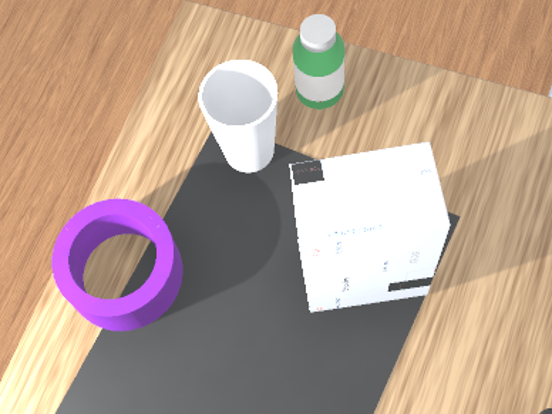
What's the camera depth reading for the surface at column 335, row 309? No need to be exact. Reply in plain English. About 75 cm from the camera.
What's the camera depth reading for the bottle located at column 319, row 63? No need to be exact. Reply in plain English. About 76 cm from the camera.
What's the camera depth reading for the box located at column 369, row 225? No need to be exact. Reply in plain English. About 60 cm from the camera.
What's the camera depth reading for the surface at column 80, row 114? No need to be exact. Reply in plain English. About 193 cm from the camera.
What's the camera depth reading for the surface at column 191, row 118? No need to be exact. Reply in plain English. About 83 cm from the camera.
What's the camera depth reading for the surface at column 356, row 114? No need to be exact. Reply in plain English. About 82 cm from the camera.
